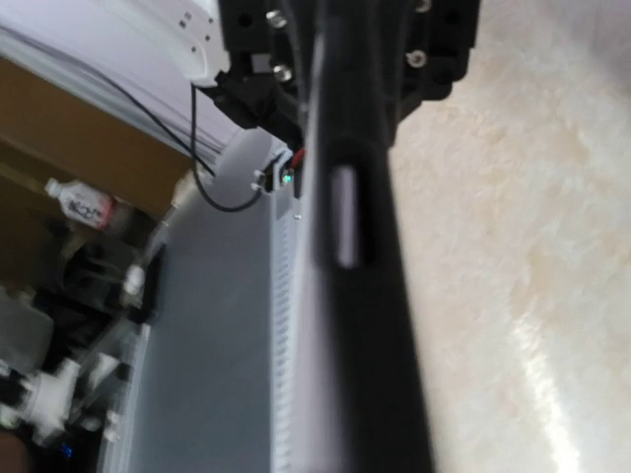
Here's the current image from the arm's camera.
nearer of point (x=113, y=229) and point (x=512, y=109) - Point (x=512, y=109).
point (x=318, y=81) vs point (x=525, y=57) farther - Point (x=525, y=57).
estimated depth of point (x=535, y=151) - 0.318 metres.
